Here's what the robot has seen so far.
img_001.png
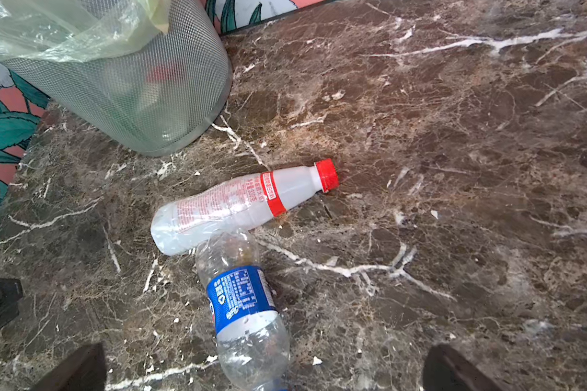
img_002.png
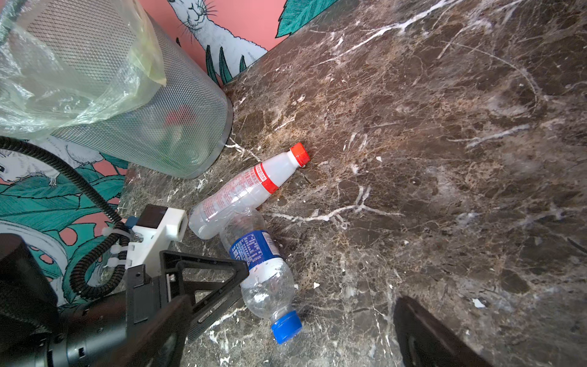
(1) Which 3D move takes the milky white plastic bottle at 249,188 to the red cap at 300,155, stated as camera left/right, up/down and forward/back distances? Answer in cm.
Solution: Right 7.2 centimetres, up 4.5 centimetres, back 0.3 centimetres
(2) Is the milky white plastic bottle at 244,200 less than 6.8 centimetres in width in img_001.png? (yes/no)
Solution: Yes
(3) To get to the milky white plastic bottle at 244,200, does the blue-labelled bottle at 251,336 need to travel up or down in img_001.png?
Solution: Up
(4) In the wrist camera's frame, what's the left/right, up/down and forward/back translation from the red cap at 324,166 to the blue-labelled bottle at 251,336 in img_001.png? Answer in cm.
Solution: Left 7.3 centimetres, down 13.0 centimetres, back 7.1 centimetres
